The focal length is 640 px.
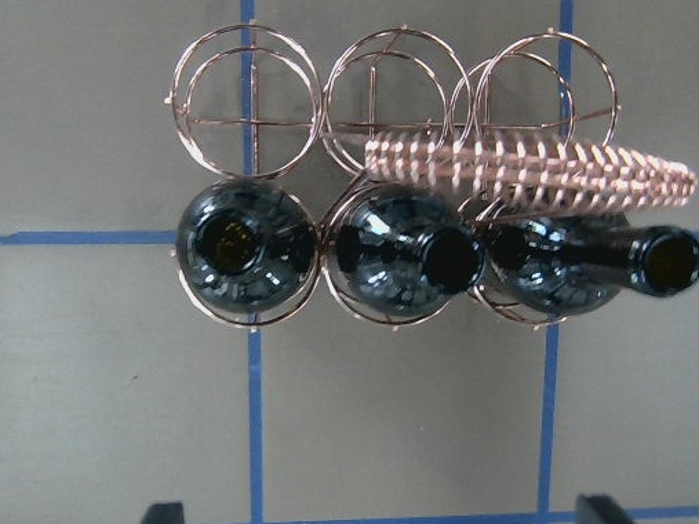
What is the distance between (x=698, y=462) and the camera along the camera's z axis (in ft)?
1.779

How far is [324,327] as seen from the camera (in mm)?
497

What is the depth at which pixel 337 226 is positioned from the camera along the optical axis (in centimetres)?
35.0

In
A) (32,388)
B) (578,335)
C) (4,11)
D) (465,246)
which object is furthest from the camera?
(578,335)

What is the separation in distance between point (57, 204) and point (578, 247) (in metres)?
0.364

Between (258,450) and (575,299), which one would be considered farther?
(258,450)

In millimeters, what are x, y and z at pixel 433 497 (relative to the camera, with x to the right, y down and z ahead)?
(69, 194, 524)

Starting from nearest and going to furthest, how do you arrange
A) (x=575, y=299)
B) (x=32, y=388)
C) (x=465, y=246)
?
(x=465, y=246)
(x=575, y=299)
(x=32, y=388)

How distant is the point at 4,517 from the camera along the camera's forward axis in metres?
0.494

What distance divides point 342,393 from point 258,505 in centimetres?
11.5

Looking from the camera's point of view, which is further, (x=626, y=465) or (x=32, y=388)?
(x=626, y=465)

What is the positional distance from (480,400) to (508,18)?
0.971 feet

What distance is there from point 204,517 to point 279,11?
1.302 feet

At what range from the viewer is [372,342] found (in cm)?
50.3

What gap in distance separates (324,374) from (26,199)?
26.0 cm

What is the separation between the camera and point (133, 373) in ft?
1.603

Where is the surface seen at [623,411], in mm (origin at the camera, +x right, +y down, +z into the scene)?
(227, 124, 530)

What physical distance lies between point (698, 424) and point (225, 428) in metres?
0.392

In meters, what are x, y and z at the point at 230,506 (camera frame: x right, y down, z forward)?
(-0.096, 0.198, 0.509)

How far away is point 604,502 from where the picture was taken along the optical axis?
13.9 centimetres

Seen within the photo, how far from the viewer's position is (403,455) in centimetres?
51.7

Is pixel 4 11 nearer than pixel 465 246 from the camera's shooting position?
No

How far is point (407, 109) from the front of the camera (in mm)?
483
